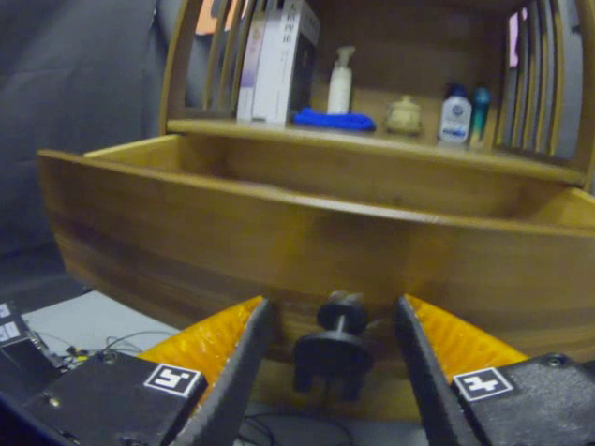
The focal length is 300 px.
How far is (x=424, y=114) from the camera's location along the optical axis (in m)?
0.554

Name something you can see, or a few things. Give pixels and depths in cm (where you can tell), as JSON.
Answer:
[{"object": "small jar", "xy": [404, 115], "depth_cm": 50.4}, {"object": "pump bottle", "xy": [341, 81], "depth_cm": 53.2}, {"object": "drawer", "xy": [353, 254], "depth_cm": 13.7}, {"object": "black knob", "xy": [339, 352]}, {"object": "shelf", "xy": [381, 146], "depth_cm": 29.3}, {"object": "cabinet", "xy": [391, 30], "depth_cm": 49.8}]

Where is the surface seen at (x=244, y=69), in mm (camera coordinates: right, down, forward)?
(-109, -313, 479)

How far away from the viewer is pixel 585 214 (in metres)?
0.188

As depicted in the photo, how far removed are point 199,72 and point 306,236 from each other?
44.36 inches

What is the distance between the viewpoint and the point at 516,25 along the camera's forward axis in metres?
0.340

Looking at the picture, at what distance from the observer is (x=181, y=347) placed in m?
0.099

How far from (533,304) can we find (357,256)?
0.355 ft

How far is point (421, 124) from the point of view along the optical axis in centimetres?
56.5

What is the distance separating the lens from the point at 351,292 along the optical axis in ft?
0.477

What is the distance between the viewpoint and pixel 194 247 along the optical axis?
160 mm

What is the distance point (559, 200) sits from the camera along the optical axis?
24.3 cm

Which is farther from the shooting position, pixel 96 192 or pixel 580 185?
pixel 580 185

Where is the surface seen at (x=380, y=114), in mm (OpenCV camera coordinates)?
(173, -260, 581)

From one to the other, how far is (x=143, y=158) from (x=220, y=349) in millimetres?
251

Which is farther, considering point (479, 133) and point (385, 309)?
point (479, 133)

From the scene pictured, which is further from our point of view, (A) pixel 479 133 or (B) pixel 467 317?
(A) pixel 479 133

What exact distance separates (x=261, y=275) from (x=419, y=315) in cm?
8.0
